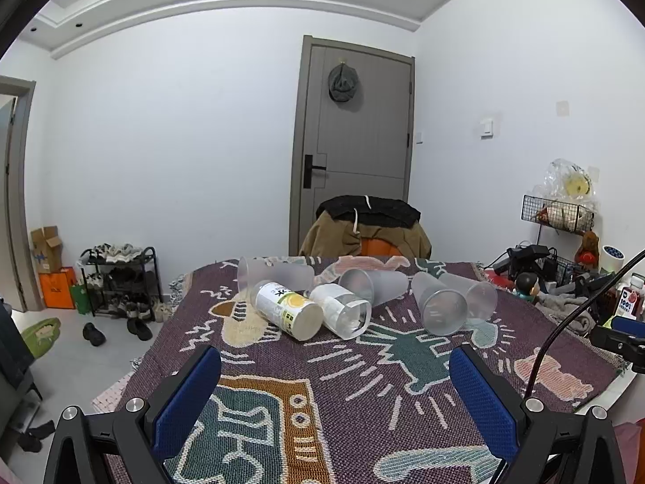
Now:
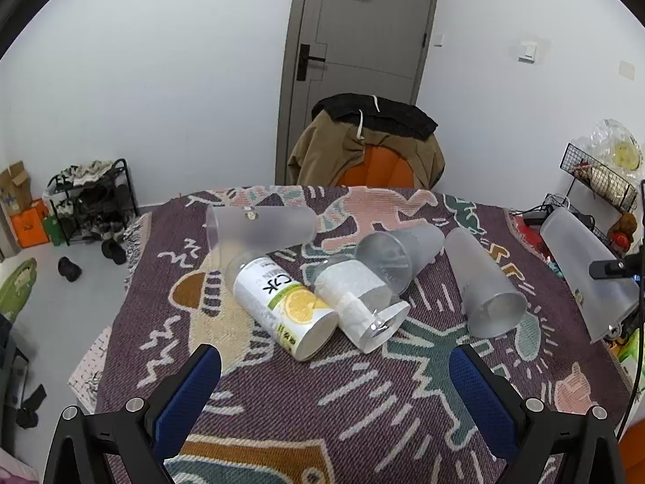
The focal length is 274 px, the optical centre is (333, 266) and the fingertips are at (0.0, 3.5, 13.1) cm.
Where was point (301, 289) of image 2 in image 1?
[298, 294]
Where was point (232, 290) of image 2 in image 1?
[255, 301]
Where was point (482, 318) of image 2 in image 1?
[438, 323]
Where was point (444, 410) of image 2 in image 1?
[404, 372]
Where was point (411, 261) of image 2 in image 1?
[373, 285]
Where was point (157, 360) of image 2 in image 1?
[197, 339]
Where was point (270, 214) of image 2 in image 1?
[281, 265]
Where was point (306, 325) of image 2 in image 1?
[299, 308]
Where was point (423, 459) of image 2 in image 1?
[385, 397]
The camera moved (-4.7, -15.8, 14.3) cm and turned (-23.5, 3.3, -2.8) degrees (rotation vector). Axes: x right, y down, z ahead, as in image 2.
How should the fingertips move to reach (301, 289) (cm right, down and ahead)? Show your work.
Match in image 1: (298, 294)
Lens distortion: small
With the camera's turn undone = (298, 294) rotated by (23.5, -3.3, 2.8) degrees = (281, 176)
Shift in y = 176 - 289 = -113 px
Pixels from centre = 176 - 266 = -90 px
Depth = (focal length * move down - pixels from centre * move ahead) / shift = (274 * (-15.8) - (-90) * 14.3) / (-113) = (-4329.2 - (-1287)) / (-113) = -3042.2 / (-113) = 26.9 cm
Right of the camera = (x - centre x) * depth / focal length = (301 - 333) * 26.9 / 274 = -3.1 cm
Down from the camera = (y - centre y) * depth / focal length = (289 - 266) * 26.9 / 274 = 2.3 cm
From the fingertips = (right, down, depth) - fingertips = (-3.1, 2.3, 26.9) - (0.0, 3.5, 13.1) = (-3.1, -1.2, 13.8) cm
Between the fingers? no
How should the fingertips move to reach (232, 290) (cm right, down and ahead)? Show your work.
Match in image 1: (255, 301)
Lens distortion: small
With the camera's turn undone = (255, 301) rotated by (23.5, -3.3, 2.8) degrees = (235, 181)
Shift in y = 181 - 290 = -109 px
Pixels from centre = 181 - 266 = -85 px
Depth = (focal length * move down - pixels from centre * move ahead) / shift = (274 * (-15.8) - (-85) * 14.3) / (-109) = (-4329.2 - (-1215.5)) / (-109) = -3113.7 / (-109) = 28.6 cm
Right of the camera ~ -11.0 cm
Down from the camera ~ 2.7 cm
From the fingertips = (right, down, depth) - fingertips = (-11.0, 2.7, 28.6) - (0.0, 3.5, 13.1) = (-11.0, -0.8, 15.5) cm
Between the fingers? no
